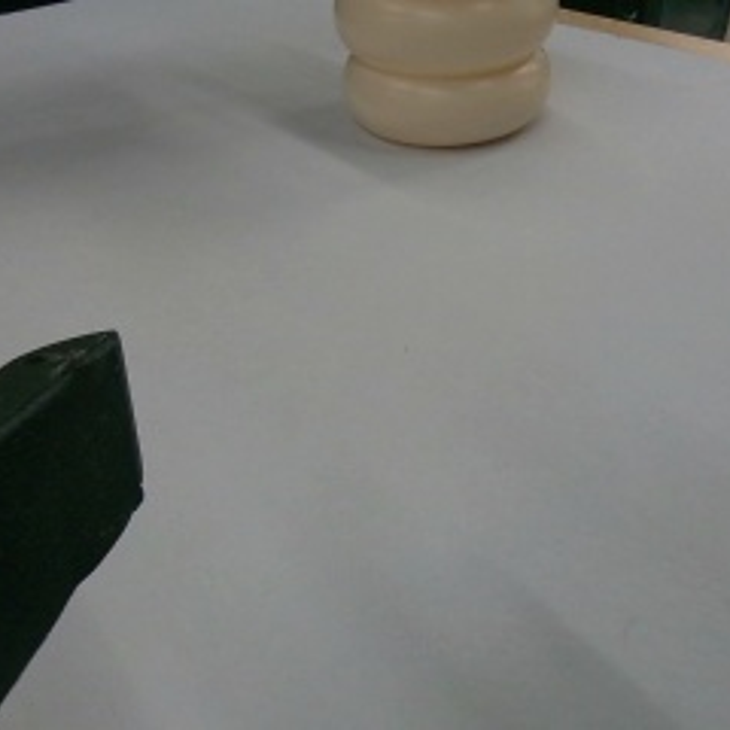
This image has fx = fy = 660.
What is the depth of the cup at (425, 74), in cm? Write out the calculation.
Physical span ~ 9.6 cm
Opposite edges: (345, 74), (549, 74)
Span in the image = 549 - 345 = 204 px
Depth = focal length * physical span / span in the image = 660 * 9.6 / 204 = 31.1 cm
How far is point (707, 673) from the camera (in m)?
0.128
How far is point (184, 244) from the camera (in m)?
0.257
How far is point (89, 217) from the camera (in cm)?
27.6
